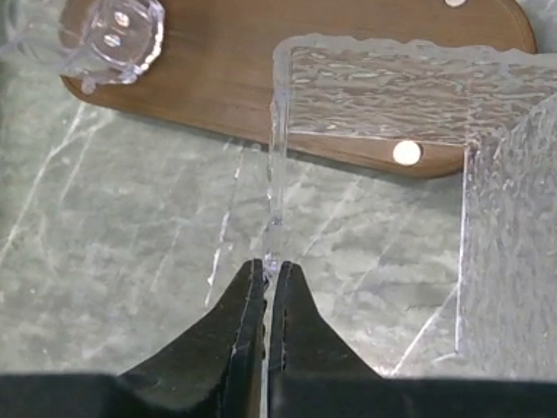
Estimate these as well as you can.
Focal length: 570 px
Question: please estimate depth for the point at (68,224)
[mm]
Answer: About 409 mm

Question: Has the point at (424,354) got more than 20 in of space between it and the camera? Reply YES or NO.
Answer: NO

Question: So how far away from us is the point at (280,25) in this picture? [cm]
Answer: About 30.9 cm

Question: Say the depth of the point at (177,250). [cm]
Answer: About 36.3 cm

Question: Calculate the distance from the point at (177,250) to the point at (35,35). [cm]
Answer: About 14.8 cm

